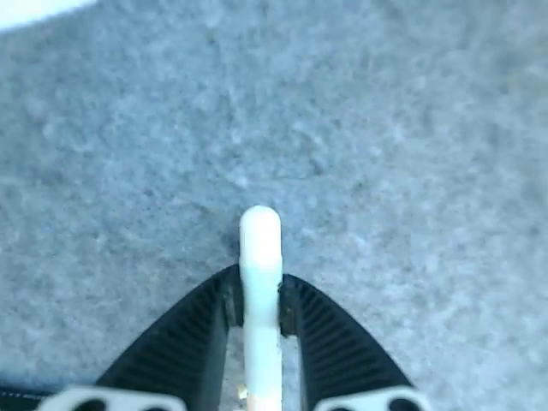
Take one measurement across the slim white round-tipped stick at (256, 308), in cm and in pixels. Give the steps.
Physical size ≈ 1.1 cm
Opposite edges: (244, 308), (278, 308)
Size in the image = 278 - 244 = 34 px
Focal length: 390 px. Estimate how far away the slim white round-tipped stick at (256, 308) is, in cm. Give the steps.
Depth = focal length * physical size / size in the image = 390 * 1.1 / 34 = 12.6 cm
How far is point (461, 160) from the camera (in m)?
0.127
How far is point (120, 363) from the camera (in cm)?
8.5
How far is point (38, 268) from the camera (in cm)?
14.1
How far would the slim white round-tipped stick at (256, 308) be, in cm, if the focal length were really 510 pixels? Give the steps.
Depth = focal length * physical size / size in the image = 510 * 1.1 / 34 = 16.5 cm
